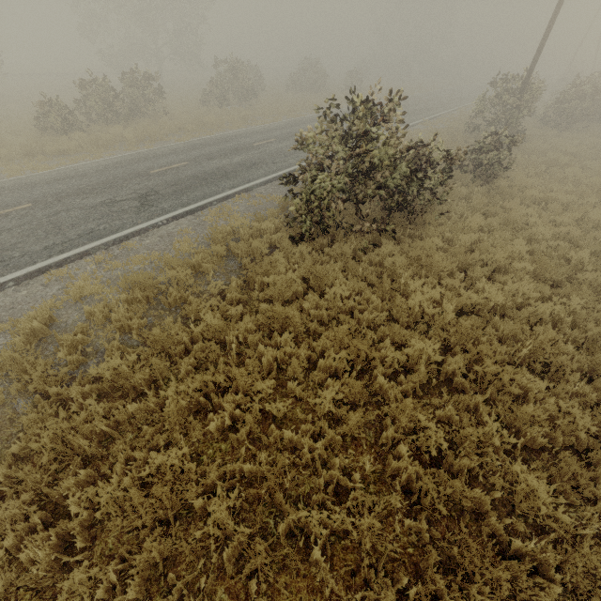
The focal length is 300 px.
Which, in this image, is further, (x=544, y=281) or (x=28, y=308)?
(x=544, y=281)

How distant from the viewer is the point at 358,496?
360 centimetres

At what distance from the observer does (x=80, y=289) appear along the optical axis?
6328mm

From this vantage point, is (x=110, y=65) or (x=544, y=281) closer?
(x=544, y=281)

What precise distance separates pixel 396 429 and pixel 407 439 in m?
0.22

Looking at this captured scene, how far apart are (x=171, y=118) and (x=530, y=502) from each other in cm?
2647

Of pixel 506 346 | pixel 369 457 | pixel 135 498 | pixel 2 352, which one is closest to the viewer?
pixel 135 498

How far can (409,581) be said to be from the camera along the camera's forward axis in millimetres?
3262

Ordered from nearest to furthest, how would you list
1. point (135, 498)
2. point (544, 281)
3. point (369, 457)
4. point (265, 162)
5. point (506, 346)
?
point (135, 498)
point (369, 457)
point (506, 346)
point (544, 281)
point (265, 162)

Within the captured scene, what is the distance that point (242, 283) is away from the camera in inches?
283

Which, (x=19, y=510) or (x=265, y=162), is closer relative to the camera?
(x=19, y=510)

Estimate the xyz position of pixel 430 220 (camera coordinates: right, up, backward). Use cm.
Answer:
(388, 239, -895)

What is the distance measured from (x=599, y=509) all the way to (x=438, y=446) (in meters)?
1.90

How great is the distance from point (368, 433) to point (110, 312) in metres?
5.44

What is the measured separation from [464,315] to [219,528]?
570 centimetres

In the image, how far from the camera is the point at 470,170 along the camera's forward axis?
40.6ft

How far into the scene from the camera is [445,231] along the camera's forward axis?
29.8ft

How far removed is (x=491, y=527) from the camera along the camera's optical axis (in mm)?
3604

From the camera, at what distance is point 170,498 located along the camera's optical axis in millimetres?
3533

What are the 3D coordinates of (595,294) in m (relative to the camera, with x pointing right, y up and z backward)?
(6.75, 0.14, -6.86)

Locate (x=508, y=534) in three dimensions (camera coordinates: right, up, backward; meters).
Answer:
(2.49, -2.81, -3.60)
